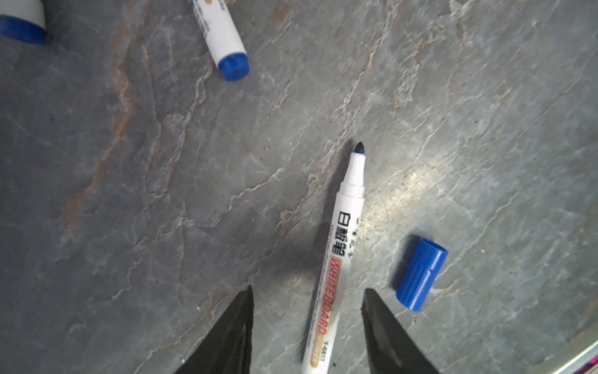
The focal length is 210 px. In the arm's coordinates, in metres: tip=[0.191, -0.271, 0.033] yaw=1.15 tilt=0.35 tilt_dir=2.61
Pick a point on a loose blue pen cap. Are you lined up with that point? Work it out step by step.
Loose blue pen cap: pixel (420, 274)
Where the gripper would land: (299, 276)
Gap right in the picture ≈ 0.062 m
Gap up in the picture ≈ 0.006 m
Picture right, in the arm's axes = (cos(yaw), sin(yaw)) = (cos(1.15), sin(1.15)) = (0.408, 0.913)
Picture up, in the arm's axes = (-sin(yaw), cos(yaw)) = (-0.913, 0.408)
Move = gap right × picture right + gap up × picture up = 0.062 × (0.408, 0.913) + 0.006 × (-0.913, 0.408) = (0.020, 0.059) m
Goal = tip + move = (0.191, -0.271) + (0.020, 0.059) = (0.211, -0.212) m
Length of the move = √(0.020² + 0.059²) = 0.062 m
Lined up (within 0.02 m)? 0.062 ≥ 0.02, so no
